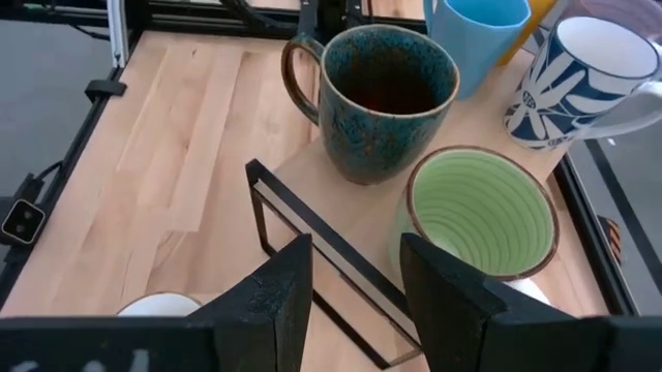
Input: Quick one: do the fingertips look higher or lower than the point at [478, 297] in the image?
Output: higher
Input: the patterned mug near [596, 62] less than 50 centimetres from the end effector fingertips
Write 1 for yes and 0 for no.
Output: 1
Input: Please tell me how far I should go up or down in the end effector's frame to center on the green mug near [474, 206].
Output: down: 3.8 centimetres
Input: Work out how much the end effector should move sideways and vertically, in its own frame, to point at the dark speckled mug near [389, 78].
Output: right: 4.0 centimetres, up: 4.4 centimetres
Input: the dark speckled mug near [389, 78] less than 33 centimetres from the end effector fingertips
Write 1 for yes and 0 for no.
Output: 1
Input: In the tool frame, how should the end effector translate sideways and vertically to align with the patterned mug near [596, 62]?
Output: right: 20.6 centimetres, up: 5.7 centimetres
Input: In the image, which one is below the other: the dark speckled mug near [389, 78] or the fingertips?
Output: the fingertips
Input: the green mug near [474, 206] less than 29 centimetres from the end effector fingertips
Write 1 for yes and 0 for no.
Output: 1
